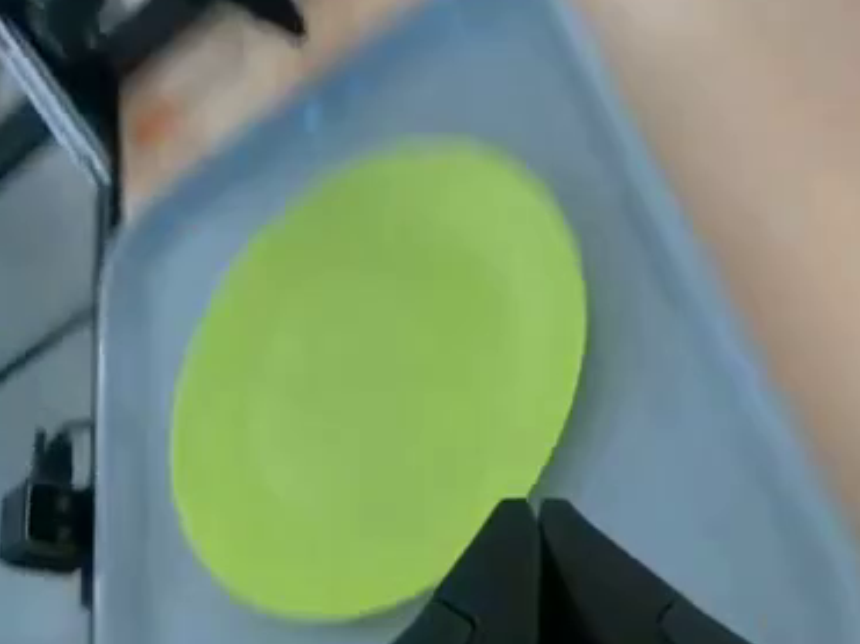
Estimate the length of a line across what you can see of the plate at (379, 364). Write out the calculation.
Physical span ≈ 24.7 cm
Edges: (202, 559), (553, 199)
Apparent span = √((553 − 202)² + (559 − 199)²) = 503 px
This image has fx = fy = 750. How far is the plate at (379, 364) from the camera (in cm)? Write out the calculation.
Distance = focal length × physical span ÷ apparent span = 750 × 24.7 ÷ 503 = 36.8 cm
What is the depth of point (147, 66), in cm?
65.8
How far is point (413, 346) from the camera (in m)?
0.360
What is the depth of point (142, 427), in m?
0.469
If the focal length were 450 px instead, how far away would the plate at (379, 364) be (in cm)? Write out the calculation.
Distance = focal length × physical span ÷ apparent span = 450 × 24.7 ÷ 503 = 22.1 cm
